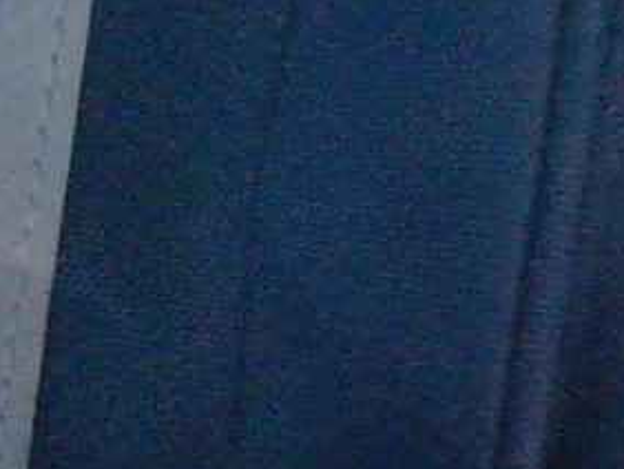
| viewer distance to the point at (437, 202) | 8.9 cm. |
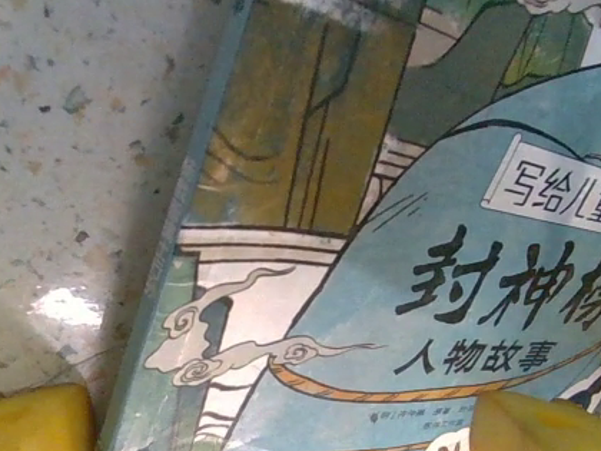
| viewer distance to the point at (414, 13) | 7.7 cm. |
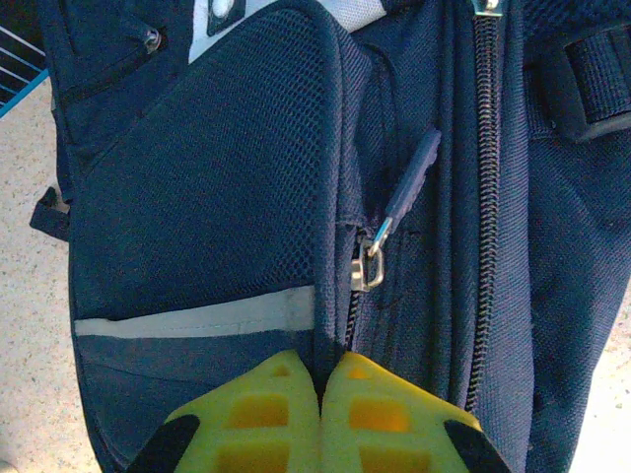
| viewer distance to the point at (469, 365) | 9.8 cm. |
